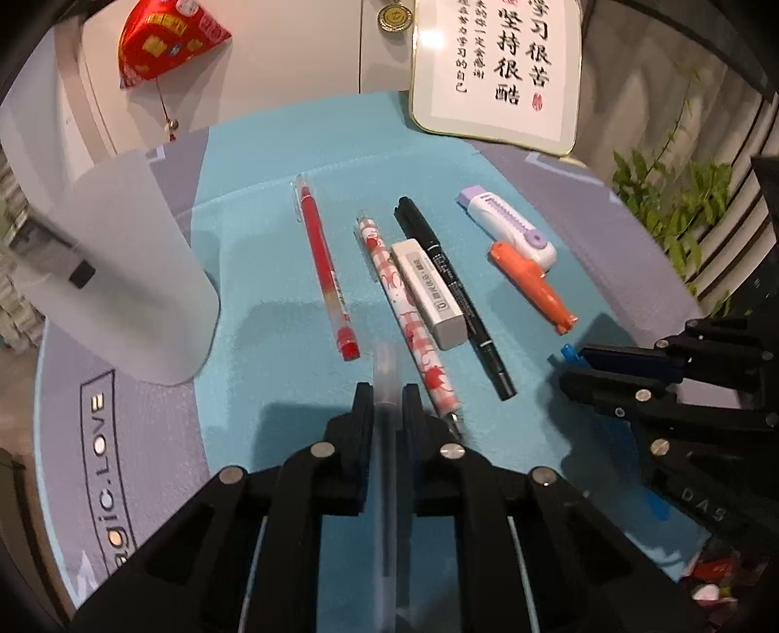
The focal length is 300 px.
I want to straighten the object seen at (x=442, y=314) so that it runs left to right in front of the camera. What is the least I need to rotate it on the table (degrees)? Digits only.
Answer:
66
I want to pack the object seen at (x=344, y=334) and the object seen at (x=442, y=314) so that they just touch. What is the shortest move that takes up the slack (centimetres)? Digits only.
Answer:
3.2
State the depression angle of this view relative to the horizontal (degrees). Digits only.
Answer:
60
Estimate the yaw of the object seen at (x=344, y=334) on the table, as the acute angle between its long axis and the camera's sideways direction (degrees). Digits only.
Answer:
70
